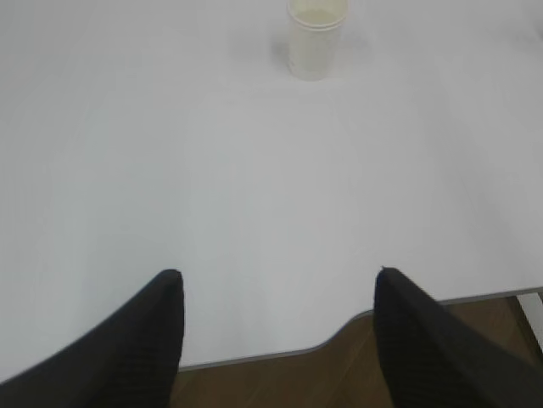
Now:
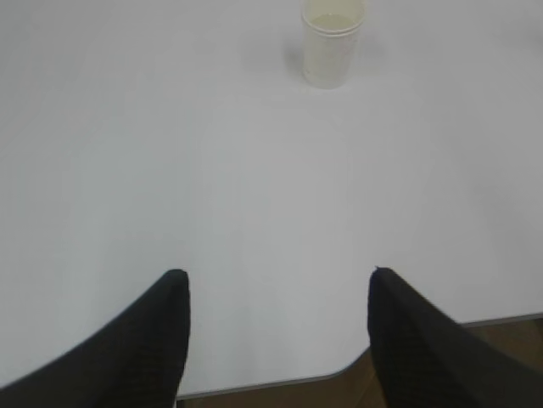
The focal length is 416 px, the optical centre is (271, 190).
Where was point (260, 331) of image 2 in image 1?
[252, 308]
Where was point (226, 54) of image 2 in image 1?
[215, 47]
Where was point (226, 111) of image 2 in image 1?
[215, 103]
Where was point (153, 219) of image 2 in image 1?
[148, 206]
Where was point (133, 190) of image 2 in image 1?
[128, 179]
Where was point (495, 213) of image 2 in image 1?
[468, 197]
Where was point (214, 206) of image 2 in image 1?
[206, 193]
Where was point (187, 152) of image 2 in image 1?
[178, 142]
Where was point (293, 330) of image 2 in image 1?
[282, 306]
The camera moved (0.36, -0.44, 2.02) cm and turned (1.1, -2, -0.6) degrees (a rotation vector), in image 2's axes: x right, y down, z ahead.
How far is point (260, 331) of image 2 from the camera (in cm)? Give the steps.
Same point in image 1: (252, 308)
Lens distortion: small
With the camera's turn undone = (252, 308) rotated by (-1.1, 2, 0.6) degrees = (265, 316)
Shift in y = 316 - 331 = -15 px
Pixels from centre = 316 - 190 = 126 px
Depth = (focal length * move down - pixels from centre * move ahead) / shift = (416 * (-0.44) - 126 * 2.02) / (-15) = (-183.04 - 254.52) / (-15) = -437.56 / (-15) = 29.2 cm
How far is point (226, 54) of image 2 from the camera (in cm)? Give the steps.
Same point in image 1: (215, 47)
Lens distortion: small
With the camera's turn undone = (215, 47) rotated by (-1.1, 2, 0.6) degrees = (231, 56)
Shift in x = 231 - 226 = 5 px, too small to triangulate
Depth: about 47.7 cm
